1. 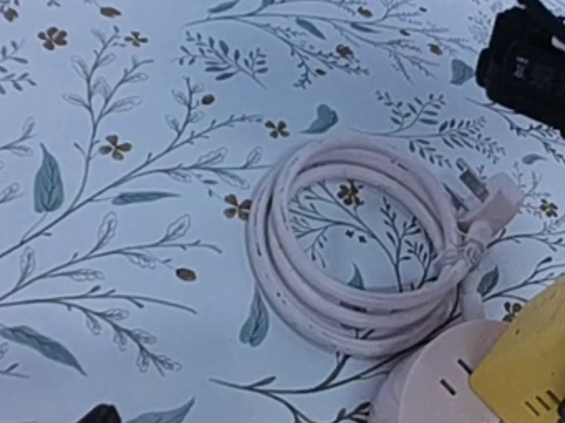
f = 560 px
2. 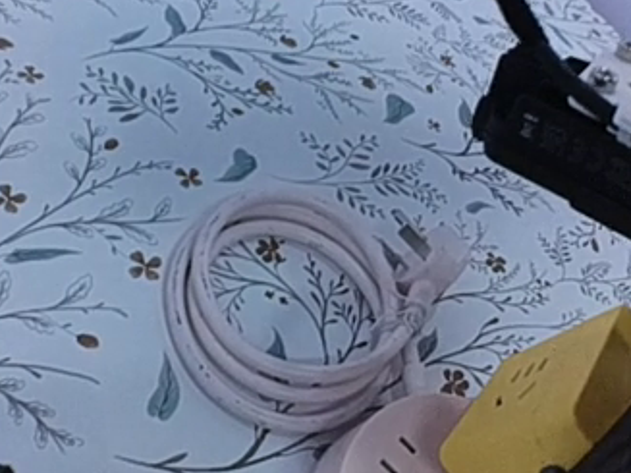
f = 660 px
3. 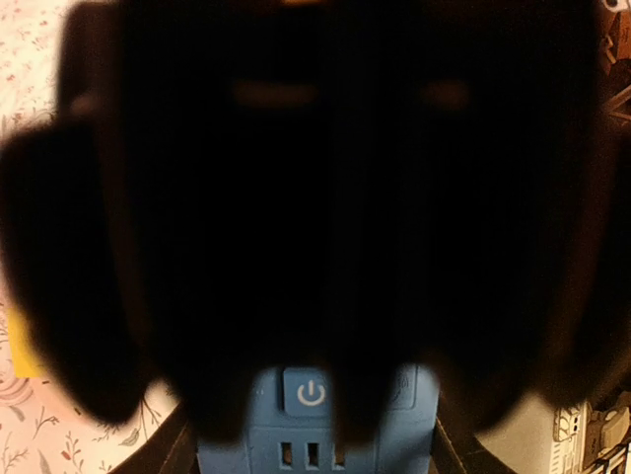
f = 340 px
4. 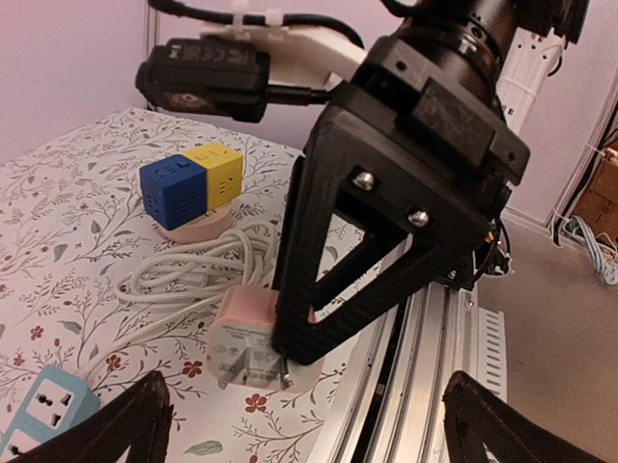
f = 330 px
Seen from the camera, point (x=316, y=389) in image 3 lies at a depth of 7 cm.
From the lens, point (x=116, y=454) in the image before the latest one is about 24 cm away.
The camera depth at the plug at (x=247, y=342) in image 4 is 11 cm.
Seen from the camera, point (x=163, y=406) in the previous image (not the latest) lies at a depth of 27 cm.
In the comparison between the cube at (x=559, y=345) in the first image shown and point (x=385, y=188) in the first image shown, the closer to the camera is the cube at (x=559, y=345) in the first image shown.
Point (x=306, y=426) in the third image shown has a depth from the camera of 7 cm.
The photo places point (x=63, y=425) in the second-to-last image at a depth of 23 cm.
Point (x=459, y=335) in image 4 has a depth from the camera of 32 cm.
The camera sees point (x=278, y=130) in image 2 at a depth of 34 cm.
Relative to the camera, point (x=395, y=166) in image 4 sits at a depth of 9 cm.
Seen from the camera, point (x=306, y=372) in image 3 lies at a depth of 7 cm.
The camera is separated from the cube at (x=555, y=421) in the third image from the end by 17 cm.
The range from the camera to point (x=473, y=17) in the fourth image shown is 11 cm.
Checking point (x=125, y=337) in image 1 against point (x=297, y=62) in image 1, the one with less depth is point (x=125, y=337) in image 1.
